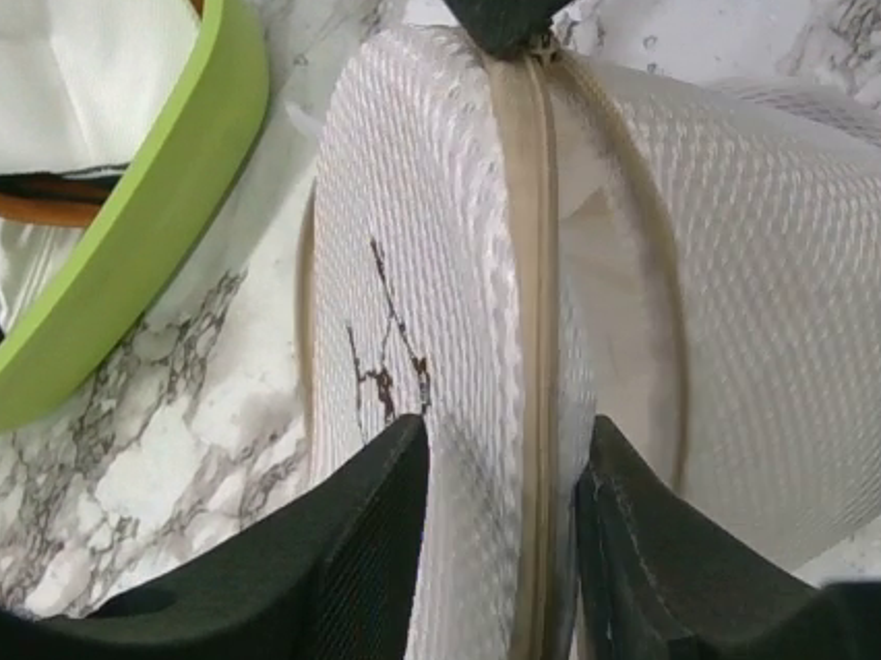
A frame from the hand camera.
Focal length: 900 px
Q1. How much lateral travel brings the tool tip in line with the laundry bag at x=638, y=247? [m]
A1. Probably 0.024 m to the right.

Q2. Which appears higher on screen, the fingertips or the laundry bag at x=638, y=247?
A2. In the photo, the laundry bag at x=638, y=247 appears higher than the fingertips.

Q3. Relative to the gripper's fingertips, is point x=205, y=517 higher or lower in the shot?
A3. In the shot, point x=205, y=517 appears lower than the gripper's fingertips.

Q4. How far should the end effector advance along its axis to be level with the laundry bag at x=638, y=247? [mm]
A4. 27 mm.

